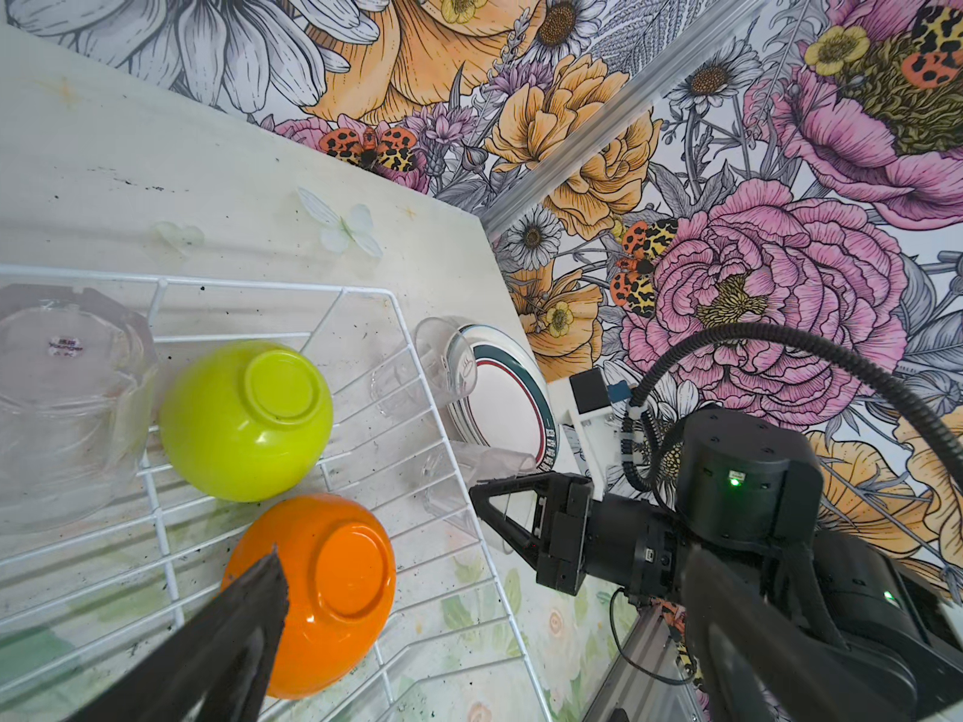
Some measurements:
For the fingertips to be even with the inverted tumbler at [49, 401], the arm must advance 8.1 centimetres.
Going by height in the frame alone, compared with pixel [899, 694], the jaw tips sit higher.
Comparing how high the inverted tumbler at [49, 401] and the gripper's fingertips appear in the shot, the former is higher.
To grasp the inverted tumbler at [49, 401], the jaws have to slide left.
